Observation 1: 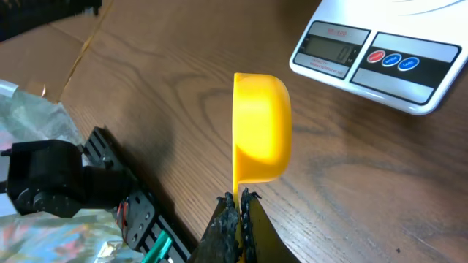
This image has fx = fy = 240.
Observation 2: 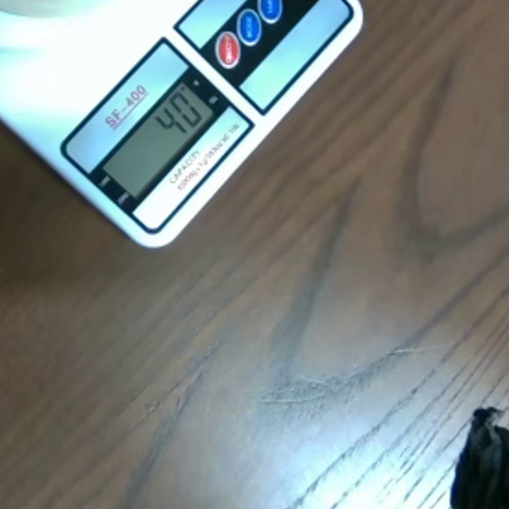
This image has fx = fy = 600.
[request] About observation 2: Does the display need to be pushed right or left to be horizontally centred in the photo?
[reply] right
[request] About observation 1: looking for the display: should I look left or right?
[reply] right
